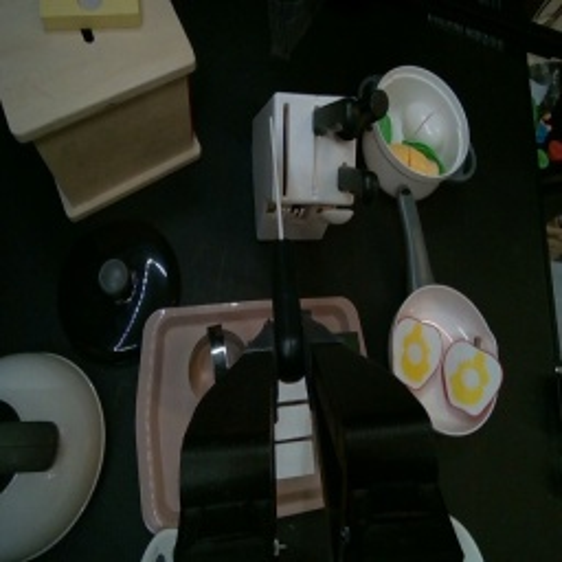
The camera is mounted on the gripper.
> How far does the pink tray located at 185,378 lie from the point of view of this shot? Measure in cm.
Estimated at 32.2 centimeters.
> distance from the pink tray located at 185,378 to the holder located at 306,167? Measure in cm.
Looks like 18.1 centimeters.
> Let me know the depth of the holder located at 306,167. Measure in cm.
The holder located at 306,167 sits about 28.4 centimeters away.
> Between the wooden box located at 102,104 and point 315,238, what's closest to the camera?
The wooden box located at 102,104, it seems.
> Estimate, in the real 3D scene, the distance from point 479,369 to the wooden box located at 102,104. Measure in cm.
Somewhere around 38.3 centimeters.
